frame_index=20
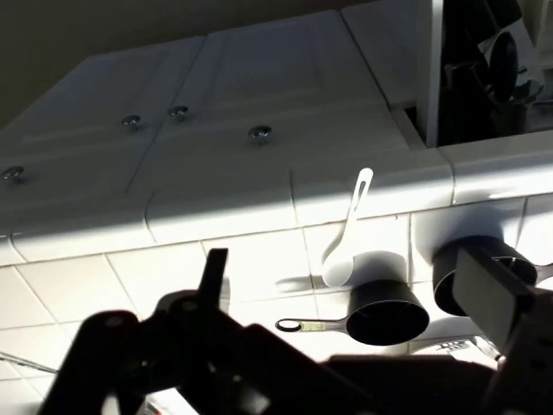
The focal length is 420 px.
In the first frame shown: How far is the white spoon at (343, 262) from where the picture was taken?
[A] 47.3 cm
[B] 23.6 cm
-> [A]
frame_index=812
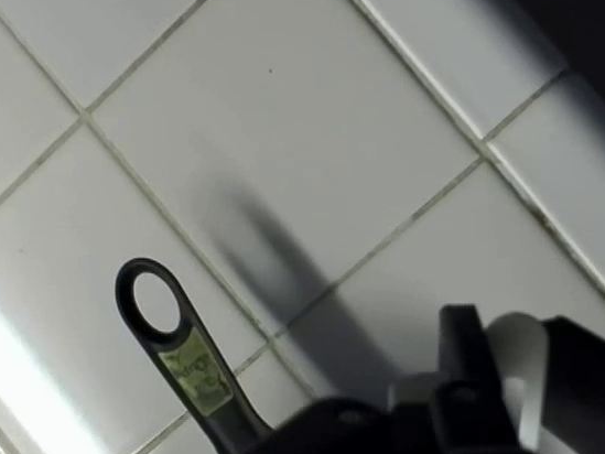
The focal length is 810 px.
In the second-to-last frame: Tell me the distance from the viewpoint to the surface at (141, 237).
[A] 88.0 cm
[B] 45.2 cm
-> [B]
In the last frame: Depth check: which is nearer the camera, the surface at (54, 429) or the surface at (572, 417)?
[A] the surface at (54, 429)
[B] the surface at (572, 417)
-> [B]
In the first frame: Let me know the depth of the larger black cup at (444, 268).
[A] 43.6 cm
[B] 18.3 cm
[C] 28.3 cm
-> [A]
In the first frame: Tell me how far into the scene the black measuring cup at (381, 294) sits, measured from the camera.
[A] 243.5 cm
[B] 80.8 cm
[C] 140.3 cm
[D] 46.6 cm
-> [D]
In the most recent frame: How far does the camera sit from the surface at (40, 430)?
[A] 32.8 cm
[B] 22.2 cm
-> [A]
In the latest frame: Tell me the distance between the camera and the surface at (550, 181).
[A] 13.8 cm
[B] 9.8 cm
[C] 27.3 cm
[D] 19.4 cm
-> [C]
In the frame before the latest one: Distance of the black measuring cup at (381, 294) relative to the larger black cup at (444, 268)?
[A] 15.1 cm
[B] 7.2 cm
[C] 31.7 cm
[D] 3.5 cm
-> [B]
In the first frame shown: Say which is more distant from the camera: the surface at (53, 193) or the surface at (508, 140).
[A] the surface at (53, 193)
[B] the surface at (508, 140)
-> [A]
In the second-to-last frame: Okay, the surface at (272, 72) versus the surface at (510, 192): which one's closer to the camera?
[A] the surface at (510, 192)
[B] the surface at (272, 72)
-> [A]
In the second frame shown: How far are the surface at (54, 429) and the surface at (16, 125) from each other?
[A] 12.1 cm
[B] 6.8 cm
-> [A]
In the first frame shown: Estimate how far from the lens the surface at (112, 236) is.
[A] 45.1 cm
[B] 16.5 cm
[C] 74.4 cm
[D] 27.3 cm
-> [A]
